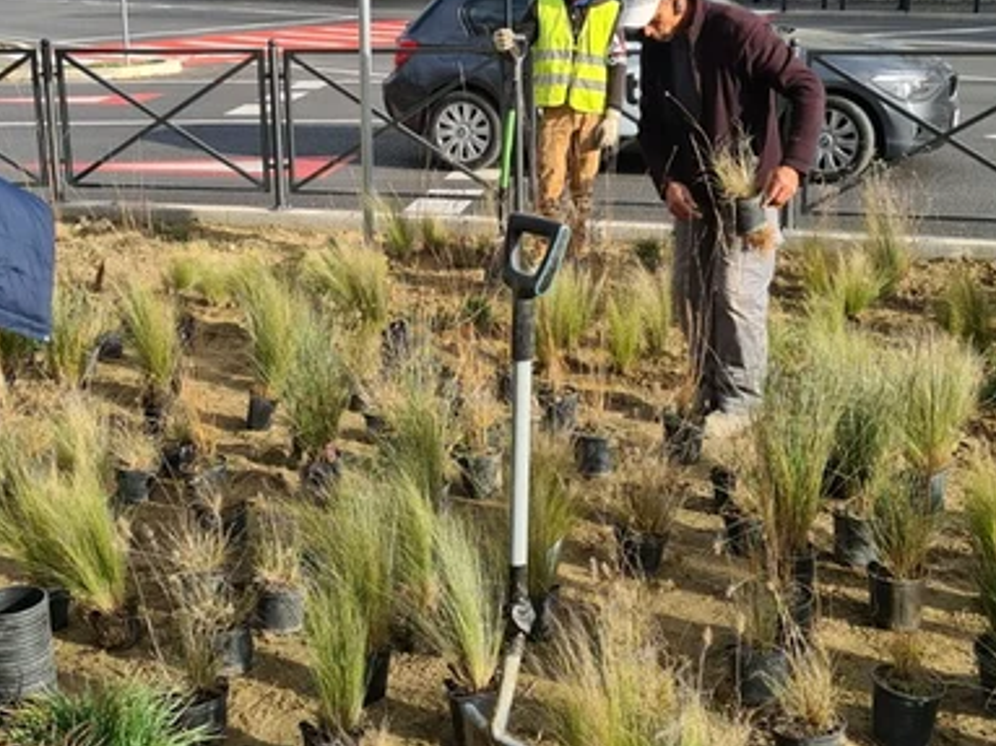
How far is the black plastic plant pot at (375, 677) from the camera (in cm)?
338.9
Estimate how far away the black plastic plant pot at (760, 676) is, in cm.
326.0
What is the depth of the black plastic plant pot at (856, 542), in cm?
400.8
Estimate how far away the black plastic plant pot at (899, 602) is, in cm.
364.8
